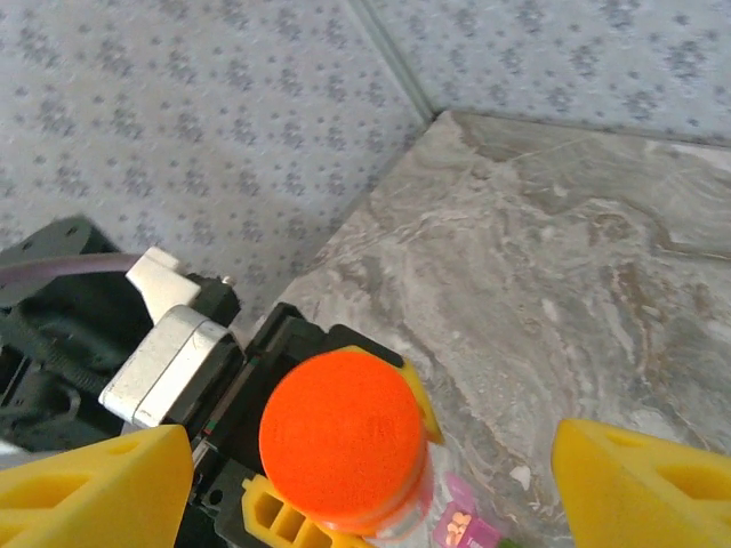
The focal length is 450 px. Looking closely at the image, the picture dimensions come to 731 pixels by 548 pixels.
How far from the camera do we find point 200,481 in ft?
0.63

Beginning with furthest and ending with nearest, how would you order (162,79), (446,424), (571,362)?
(162,79) → (446,424) → (571,362)

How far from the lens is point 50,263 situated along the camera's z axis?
18.8 cm

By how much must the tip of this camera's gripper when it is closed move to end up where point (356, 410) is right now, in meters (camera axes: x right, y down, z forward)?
(-0.004, 0.005, 0.040)

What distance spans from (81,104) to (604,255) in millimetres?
708

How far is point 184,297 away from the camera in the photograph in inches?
6.68

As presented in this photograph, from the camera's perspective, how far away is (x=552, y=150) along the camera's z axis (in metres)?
0.63

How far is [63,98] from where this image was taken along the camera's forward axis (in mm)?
602

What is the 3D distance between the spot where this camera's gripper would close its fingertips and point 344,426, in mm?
39

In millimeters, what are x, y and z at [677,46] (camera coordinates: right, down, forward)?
(318, -234, 452)

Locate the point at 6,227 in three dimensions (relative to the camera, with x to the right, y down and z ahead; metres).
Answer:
(-0.506, -0.066, 0.620)

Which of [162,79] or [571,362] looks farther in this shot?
[162,79]

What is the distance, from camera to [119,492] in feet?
0.23

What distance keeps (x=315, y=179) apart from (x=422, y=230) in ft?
0.85

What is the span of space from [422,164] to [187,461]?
29.64 inches

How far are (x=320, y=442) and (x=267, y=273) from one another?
758mm

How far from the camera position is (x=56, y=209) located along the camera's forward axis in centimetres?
64.3

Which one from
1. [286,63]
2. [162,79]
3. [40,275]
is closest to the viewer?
[40,275]

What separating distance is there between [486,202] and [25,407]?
1.906ft

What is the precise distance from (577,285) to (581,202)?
0.12 m

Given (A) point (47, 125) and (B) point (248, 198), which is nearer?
(A) point (47, 125)

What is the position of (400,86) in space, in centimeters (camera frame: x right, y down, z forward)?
(6.5, -36.7, 86.6)

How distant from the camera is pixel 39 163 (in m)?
0.61

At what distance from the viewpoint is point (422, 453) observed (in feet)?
0.42

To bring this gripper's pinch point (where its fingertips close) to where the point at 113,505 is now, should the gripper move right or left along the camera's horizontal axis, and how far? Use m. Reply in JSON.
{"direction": "left", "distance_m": 0.040}

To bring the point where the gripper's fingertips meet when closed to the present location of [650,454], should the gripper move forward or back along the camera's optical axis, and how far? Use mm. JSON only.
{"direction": "back", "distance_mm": 20}

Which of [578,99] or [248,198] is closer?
[578,99]
